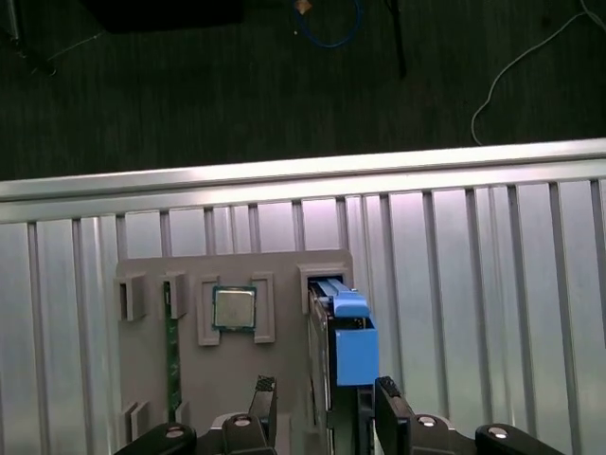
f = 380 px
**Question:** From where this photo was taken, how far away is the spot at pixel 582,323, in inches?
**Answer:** 13.3

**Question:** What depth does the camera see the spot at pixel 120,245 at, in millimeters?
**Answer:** 332

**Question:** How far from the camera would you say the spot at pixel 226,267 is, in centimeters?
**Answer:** 32.5

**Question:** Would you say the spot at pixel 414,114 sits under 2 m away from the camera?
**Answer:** Yep.

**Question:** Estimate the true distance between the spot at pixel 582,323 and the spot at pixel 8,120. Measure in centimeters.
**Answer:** 149.4

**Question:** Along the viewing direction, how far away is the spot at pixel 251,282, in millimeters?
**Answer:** 323

